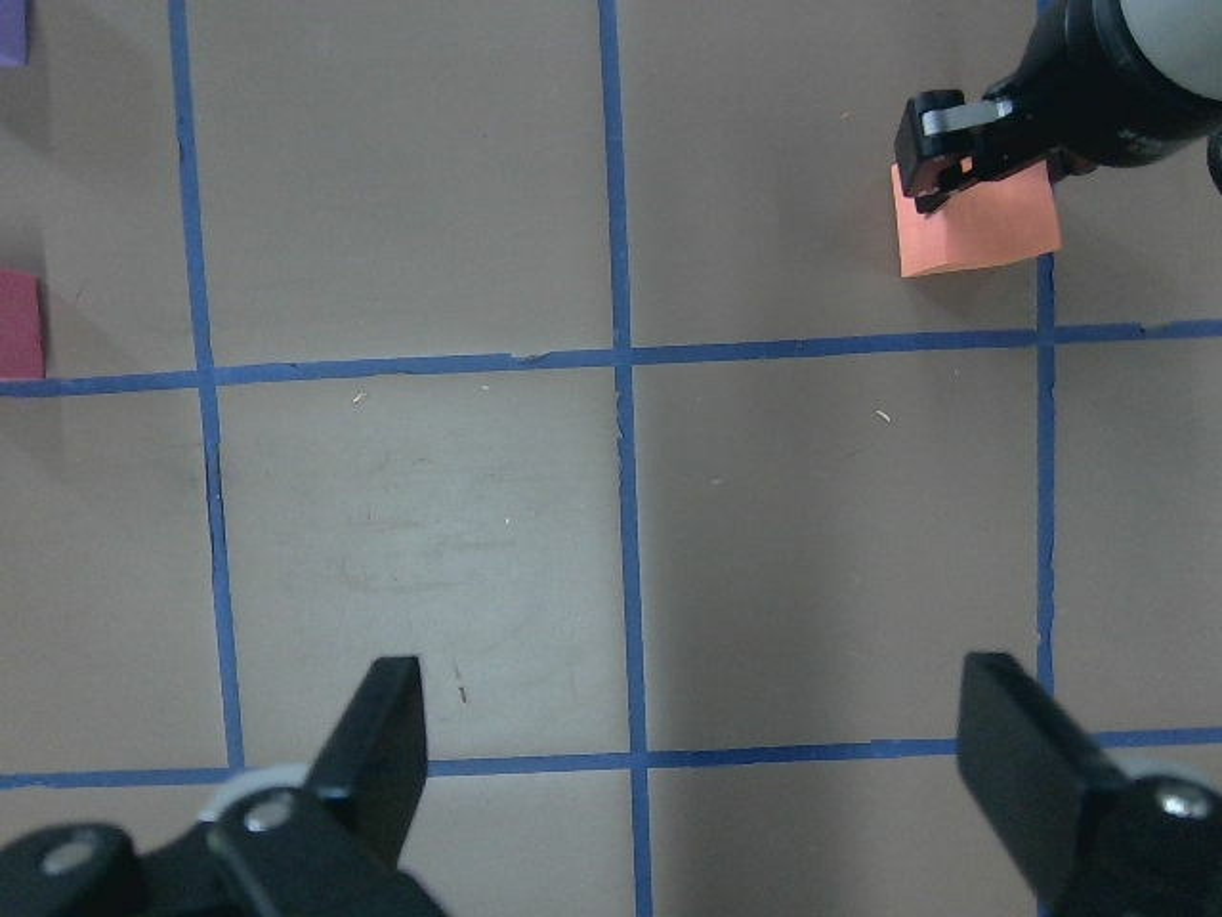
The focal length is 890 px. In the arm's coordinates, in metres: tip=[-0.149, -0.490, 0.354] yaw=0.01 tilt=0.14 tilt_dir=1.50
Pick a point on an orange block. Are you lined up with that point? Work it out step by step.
Orange block: pixel (995, 224)
Where the gripper would land: (654, 484)
Error right in the image ≈ 0.172 m
Error up in the image ≈ 0.134 m
Image right, in the arm's axes = (cos(yaw), sin(yaw)) = (cos(0.01), sin(0.01)) = (1.000, 0.010)
Image up, in the arm's axes = (-sin(yaw), cos(yaw)) = (-0.010, 1.000)
Move = error right · image right + error up · image up = 0.172 · (1.000, 0.010) + 0.134 · (-0.010, 1.000) = (0.171, 0.136) m
Goal = tip + move = (-0.149, -0.490) + (0.171, 0.136) = (0.022, -0.354) m
Distance to move = √(0.171² + 0.136²) = 0.218 m
Lined up (within 0.02 m)? 0.218 ≥ 0.02, so no
